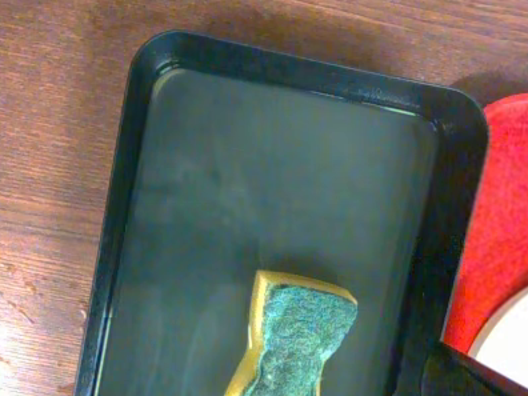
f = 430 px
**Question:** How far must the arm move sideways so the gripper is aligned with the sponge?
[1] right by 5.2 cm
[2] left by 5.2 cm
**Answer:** [1] right by 5.2 cm

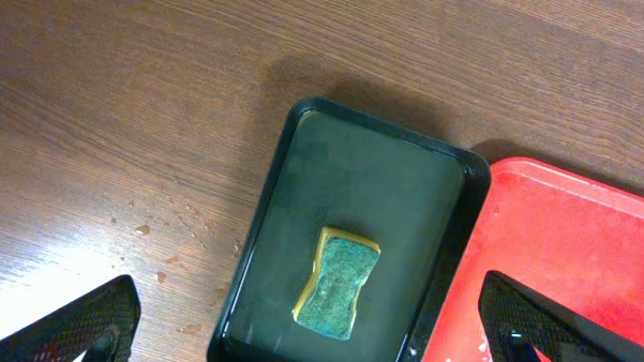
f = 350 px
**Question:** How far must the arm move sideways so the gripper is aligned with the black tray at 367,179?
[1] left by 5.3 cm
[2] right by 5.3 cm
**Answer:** [2] right by 5.3 cm

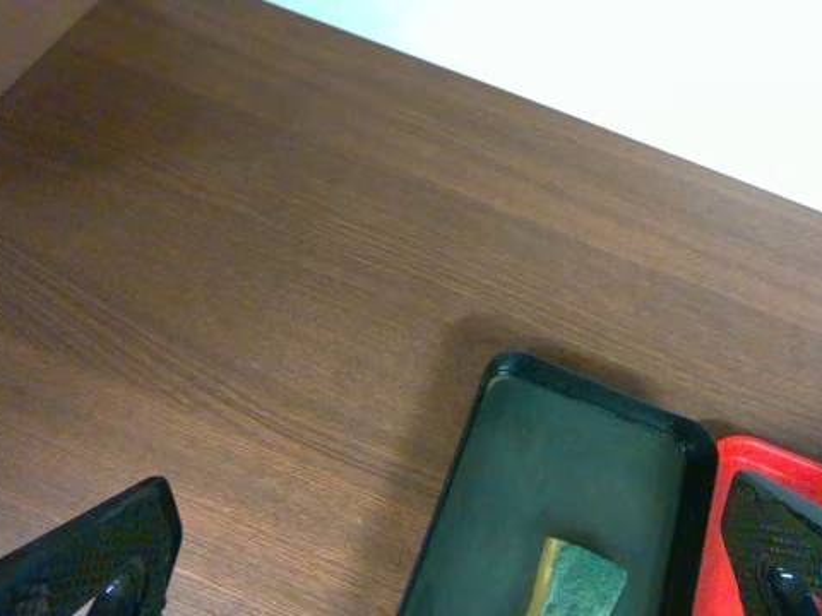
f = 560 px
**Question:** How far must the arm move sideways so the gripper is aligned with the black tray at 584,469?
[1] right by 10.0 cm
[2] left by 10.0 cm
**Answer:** [1] right by 10.0 cm

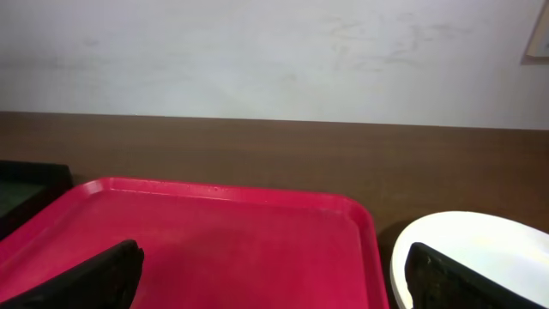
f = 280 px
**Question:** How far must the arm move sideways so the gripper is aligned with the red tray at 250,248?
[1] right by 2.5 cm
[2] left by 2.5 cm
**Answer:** [2] left by 2.5 cm

